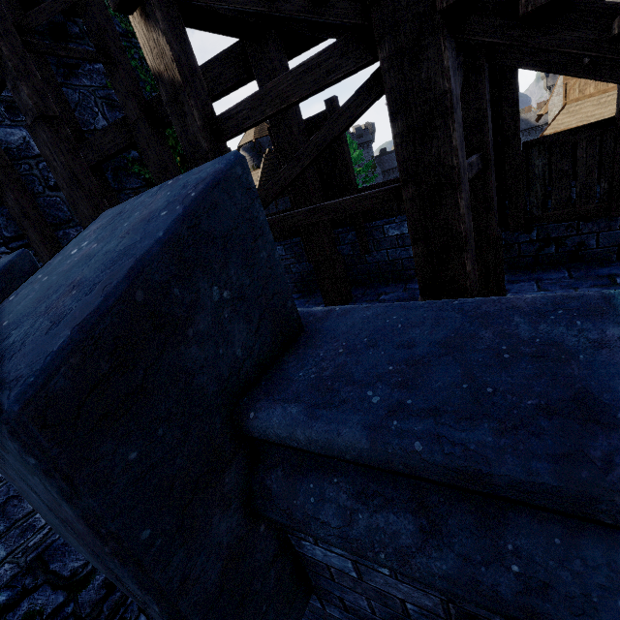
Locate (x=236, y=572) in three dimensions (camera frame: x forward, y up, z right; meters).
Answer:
(1.29, -1.09, -0.30)

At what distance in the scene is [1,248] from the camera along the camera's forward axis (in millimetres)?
5457

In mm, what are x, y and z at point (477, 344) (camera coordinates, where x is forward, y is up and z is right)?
(1225, -136, 660)

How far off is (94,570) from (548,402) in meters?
8.96

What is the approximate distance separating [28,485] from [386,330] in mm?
1693

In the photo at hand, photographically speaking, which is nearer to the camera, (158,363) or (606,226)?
(158,363)

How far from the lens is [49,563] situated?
5895 mm

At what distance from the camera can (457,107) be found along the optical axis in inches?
71.6

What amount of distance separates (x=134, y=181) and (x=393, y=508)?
8403 millimetres

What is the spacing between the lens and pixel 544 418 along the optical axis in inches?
33.5

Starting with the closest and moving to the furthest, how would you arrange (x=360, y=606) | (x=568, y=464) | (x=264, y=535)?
(x=568, y=464) < (x=264, y=535) < (x=360, y=606)

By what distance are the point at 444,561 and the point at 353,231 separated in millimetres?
4455

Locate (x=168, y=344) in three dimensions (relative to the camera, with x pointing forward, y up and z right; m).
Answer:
(1.08, -0.12, -0.50)

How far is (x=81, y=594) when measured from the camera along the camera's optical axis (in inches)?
237

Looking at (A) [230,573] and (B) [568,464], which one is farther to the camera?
(A) [230,573]

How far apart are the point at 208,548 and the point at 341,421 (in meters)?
0.73

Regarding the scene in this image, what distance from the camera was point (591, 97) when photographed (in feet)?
53.4

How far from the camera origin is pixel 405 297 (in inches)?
170

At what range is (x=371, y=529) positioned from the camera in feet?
3.54

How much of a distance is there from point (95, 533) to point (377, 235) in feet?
15.0

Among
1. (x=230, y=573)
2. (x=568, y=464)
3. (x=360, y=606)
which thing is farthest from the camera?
(x=360, y=606)

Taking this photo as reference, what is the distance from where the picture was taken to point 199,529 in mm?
1152

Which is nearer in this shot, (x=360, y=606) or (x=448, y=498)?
(x=448, y=498)
